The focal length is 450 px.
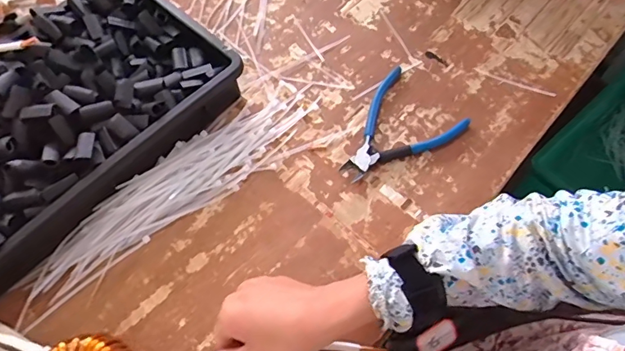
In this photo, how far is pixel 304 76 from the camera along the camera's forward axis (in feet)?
1.81

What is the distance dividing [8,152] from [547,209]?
48.6cm

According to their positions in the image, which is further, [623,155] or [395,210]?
[623,155]

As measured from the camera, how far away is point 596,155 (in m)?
1.00

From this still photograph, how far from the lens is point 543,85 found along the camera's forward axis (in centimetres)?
49.5

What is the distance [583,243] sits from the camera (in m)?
0.31

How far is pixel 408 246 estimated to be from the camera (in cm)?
36.4

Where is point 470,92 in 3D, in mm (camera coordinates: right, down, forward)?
(184, -97, 508)

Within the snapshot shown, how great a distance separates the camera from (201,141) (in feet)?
1.66

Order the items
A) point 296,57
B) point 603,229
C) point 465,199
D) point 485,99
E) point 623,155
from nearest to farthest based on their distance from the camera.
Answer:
point 603,229
point 465,199
point 485,99
point 296,57
point 623,155

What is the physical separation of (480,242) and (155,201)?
326 mm

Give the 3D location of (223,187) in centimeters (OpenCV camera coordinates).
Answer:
(-9.3, 1.3, 49.0)

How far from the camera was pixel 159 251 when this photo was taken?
1.550 feet

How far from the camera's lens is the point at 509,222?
35.0 centimetres

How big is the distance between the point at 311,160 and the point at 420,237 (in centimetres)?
16.7

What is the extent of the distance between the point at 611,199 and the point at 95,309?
45.7 centimetres

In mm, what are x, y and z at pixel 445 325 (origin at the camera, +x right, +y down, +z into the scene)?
(111, 125, 373)

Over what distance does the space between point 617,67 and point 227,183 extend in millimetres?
1176

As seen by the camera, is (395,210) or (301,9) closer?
(395,210)

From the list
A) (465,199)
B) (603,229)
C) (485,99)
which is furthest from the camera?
(485,99)

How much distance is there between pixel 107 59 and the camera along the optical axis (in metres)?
0.53

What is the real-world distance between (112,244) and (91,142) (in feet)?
0.34
